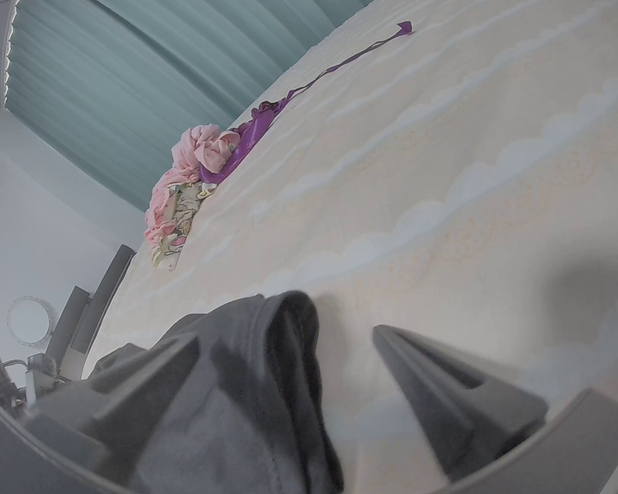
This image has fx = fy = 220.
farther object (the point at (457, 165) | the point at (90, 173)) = the point at (90, 173)
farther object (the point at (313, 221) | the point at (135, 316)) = the point at (135, 316)
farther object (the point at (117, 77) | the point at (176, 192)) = the point at (117, 77)
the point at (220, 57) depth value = 39 in
